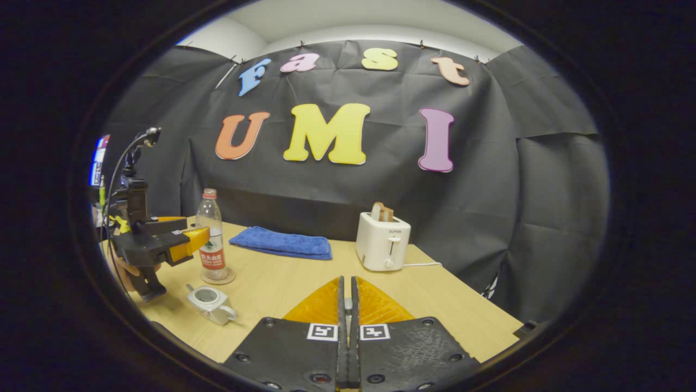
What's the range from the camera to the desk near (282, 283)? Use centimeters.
38.7 centimeters.
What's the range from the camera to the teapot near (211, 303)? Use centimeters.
16.4 centimeters.
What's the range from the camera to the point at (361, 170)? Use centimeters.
67.6 centimeters.
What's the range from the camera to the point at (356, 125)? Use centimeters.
64.8 centimeters.
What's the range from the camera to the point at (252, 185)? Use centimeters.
73.9 centimeters.
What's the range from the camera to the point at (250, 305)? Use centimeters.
27.2 centimeters.
